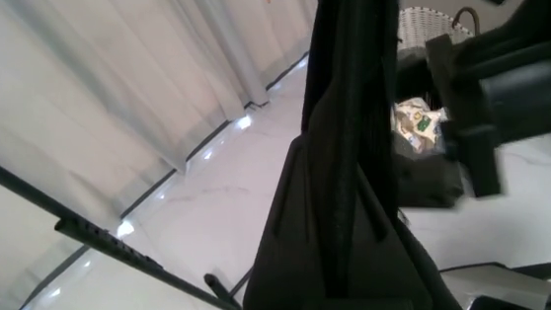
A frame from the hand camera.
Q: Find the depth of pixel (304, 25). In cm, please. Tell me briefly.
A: The distance from the camera to pixel (304, 25) is 175.2 centimeters.
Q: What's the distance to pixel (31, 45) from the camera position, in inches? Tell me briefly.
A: In camera coordinates, pixel (31, 45) has a depth of 41.9 inches.
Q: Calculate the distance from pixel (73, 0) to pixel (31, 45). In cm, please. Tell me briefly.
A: Pixel (73, 0) and pixel (31, 45) sit about 20.2 centimeters from each other.
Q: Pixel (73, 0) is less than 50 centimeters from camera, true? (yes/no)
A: no
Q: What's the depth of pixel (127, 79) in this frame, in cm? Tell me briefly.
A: The camera is separated from pixel (127, 79) by 133.7 centimeters.
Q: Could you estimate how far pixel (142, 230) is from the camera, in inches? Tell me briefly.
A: The estimated depth of pixel (142, 230) from the camera is 58.6 inches.
